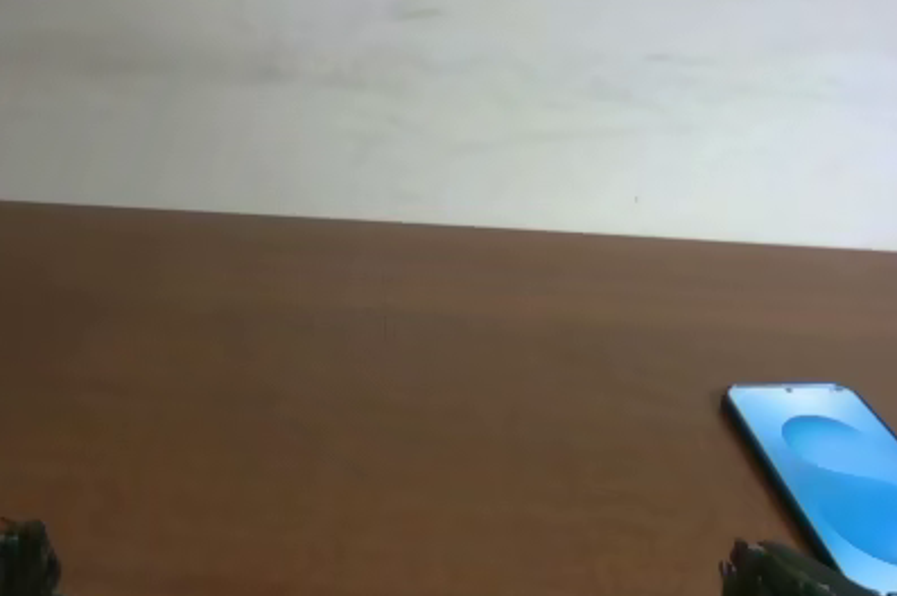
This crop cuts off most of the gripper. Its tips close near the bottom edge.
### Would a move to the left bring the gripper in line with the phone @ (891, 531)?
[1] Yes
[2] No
2

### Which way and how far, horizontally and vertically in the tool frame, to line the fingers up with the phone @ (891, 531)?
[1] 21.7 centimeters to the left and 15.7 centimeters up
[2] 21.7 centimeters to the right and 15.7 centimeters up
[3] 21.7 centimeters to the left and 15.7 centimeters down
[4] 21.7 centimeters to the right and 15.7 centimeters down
4

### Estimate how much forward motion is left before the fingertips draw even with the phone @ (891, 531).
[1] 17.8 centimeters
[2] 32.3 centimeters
1

